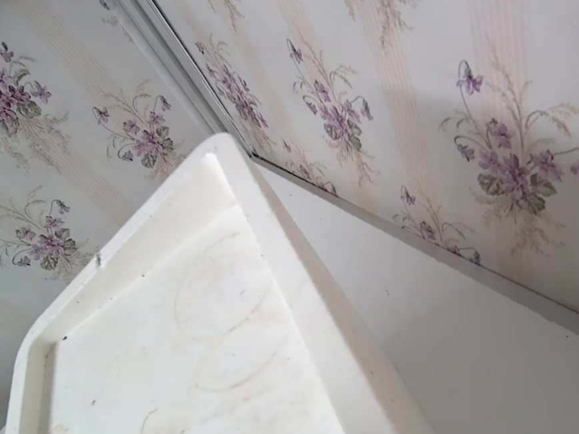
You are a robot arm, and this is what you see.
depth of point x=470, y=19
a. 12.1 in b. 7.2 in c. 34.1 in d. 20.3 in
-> a
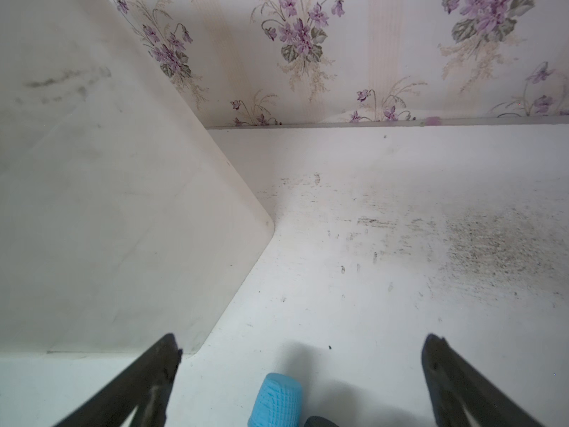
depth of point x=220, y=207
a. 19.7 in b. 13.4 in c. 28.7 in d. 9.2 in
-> d
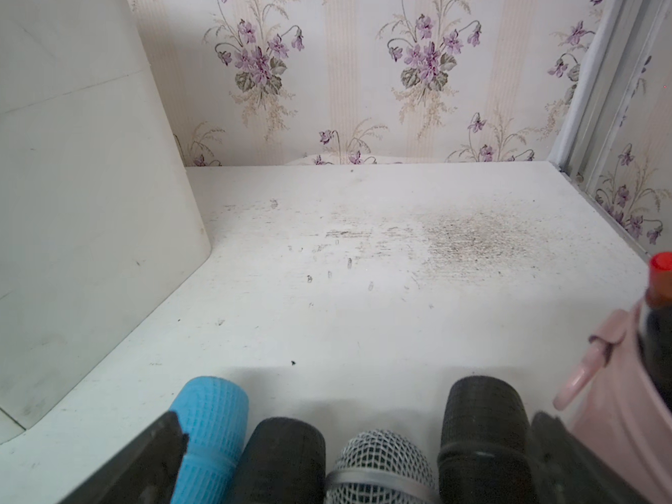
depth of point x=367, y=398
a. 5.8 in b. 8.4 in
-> b
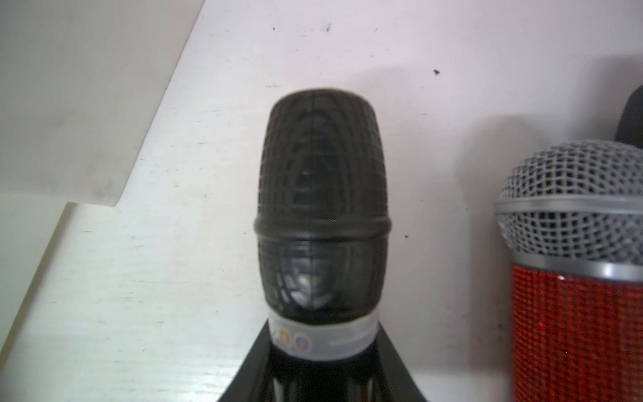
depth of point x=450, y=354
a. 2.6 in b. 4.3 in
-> b
